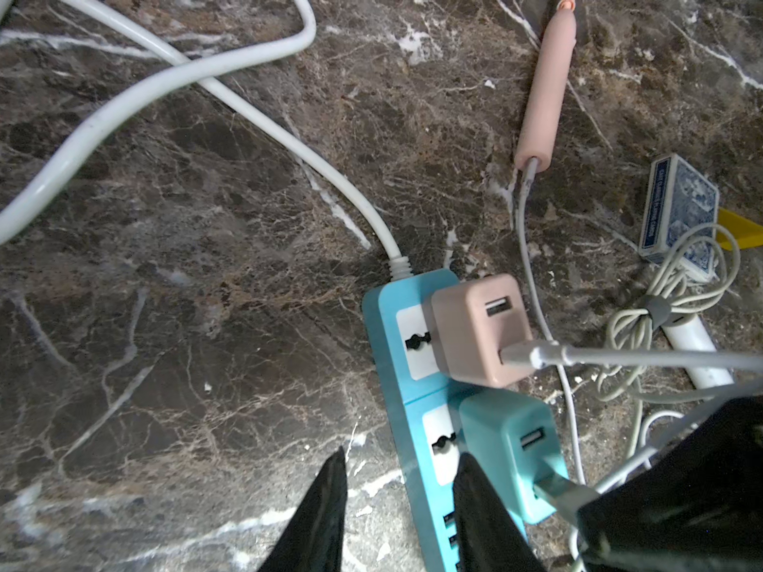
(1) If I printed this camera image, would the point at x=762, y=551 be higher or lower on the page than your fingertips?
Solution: lower
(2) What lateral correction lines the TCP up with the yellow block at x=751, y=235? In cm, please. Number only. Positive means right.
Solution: 32.1
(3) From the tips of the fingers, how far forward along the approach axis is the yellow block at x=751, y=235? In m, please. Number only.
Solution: 0.217
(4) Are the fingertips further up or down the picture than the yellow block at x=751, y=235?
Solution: down
